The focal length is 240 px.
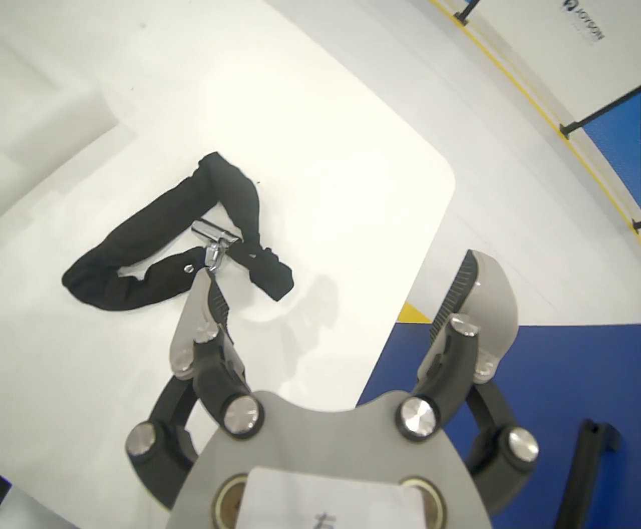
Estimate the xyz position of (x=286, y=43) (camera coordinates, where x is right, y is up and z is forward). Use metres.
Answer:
(-0.060, 0.312, 0.339)

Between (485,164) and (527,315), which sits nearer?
(527,315)

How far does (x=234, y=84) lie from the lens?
0.292 metres

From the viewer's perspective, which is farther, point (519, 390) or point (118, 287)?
point (519, 390)

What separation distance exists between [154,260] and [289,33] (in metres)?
0.382

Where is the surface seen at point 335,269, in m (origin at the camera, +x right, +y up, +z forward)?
(0.012, -0.021, 0.283)

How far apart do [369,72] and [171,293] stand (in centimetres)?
166.4

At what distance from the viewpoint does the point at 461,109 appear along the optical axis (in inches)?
63.86

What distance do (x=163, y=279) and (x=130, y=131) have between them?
16.7 centimetres

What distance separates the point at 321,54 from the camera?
1.173 ft

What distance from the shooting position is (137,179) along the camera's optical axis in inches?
8.96

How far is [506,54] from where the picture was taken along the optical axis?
202.2 centimetres

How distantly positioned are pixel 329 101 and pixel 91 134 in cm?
29.0

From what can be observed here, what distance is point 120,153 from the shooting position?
22.6cm

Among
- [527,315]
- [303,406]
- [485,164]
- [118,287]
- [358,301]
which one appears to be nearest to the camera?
[118,287]

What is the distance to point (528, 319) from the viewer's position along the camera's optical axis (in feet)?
4.394

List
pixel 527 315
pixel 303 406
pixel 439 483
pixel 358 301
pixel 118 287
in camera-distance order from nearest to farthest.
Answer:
pixel 439 483
pixel 118 287
pixel 303 406
pixel 358 301
pixel 527 315

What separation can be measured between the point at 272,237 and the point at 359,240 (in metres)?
0.110

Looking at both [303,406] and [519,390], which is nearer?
[303,406]

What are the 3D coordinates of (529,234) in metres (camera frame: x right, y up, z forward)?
(1.360, 0.118, 1.547)

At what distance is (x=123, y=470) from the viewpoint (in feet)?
0.556

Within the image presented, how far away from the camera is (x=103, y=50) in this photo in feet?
0.790

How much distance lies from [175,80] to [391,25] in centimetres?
203.9
